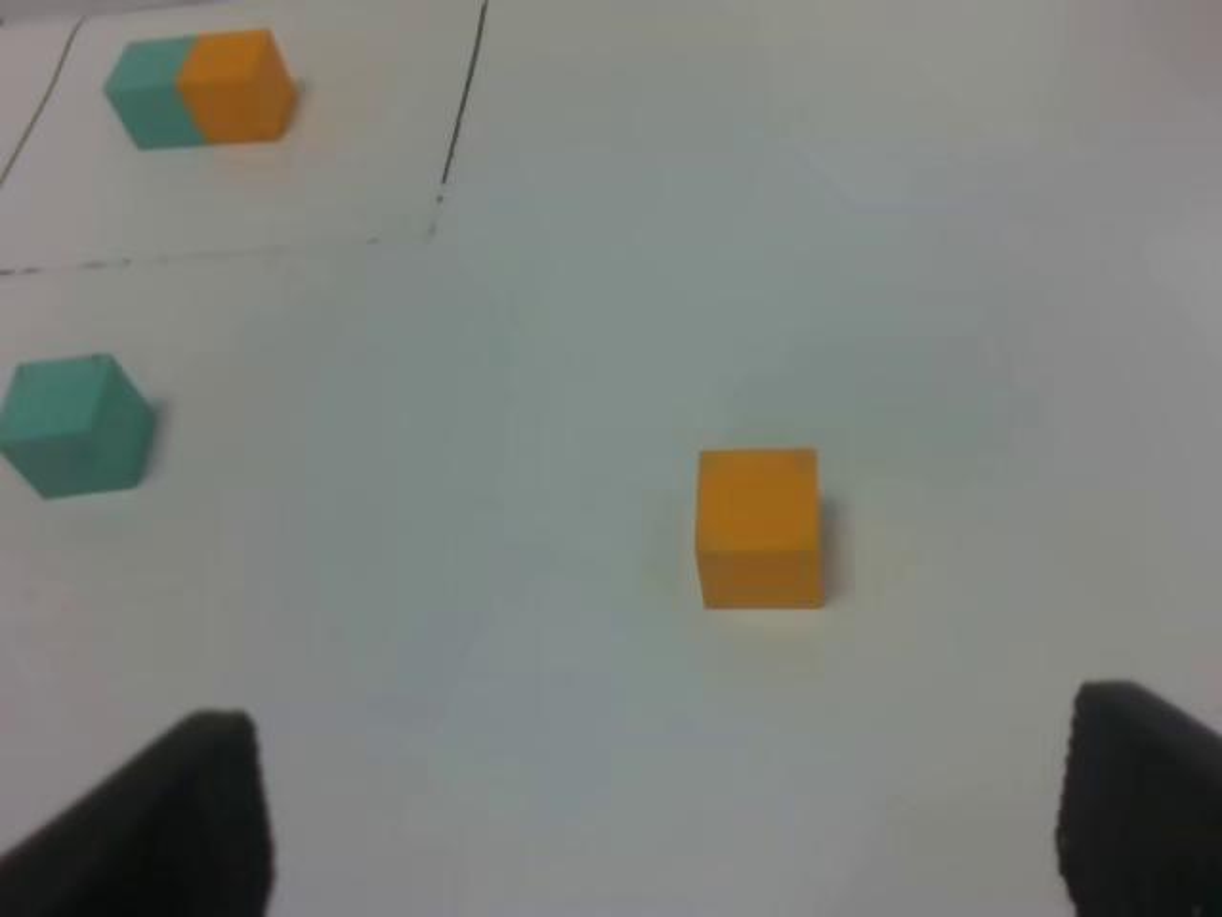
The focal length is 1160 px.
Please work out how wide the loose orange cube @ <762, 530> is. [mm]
41 mm
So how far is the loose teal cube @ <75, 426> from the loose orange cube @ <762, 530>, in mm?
264 mm
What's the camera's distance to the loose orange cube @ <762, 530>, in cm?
38.0 cm
